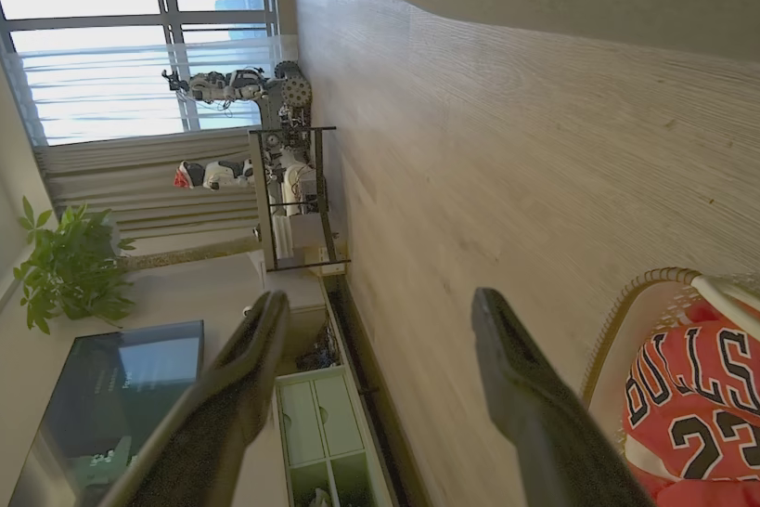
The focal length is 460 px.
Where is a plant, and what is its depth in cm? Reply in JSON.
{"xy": [69, 274], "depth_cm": 339.8}
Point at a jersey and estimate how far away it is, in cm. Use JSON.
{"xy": [758, 458], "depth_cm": 33.3}
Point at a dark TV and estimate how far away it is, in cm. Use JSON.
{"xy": [131, 370], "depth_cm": 268.1}
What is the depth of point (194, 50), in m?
3.504
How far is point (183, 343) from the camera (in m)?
2.824
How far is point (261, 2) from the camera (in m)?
3.533
